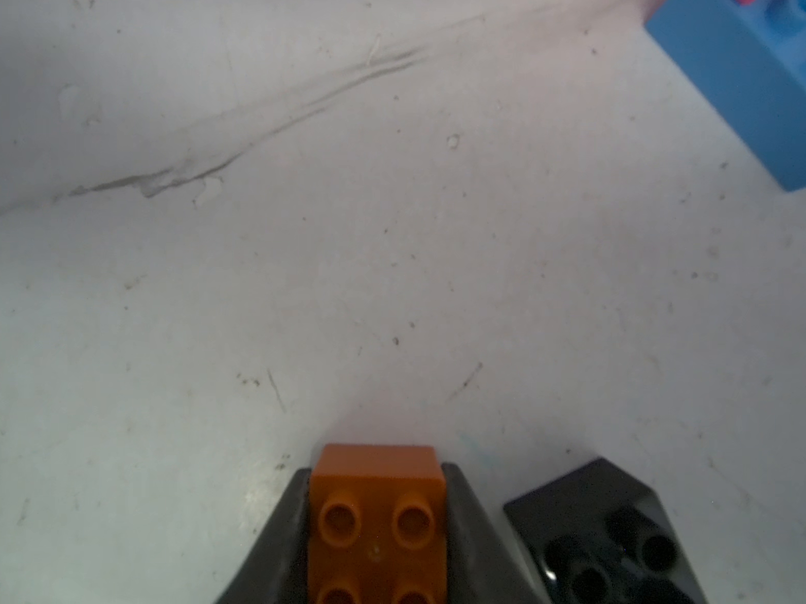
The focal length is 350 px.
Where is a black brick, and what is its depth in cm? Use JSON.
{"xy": [597, 533], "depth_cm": 7.9}
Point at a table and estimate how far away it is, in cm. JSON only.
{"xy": [260, 281], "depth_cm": 10.6}
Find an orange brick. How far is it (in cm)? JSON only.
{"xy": [376, 525], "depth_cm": 8.0}
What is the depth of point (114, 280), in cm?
10.8
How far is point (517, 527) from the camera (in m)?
0.088
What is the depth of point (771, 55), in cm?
8.7
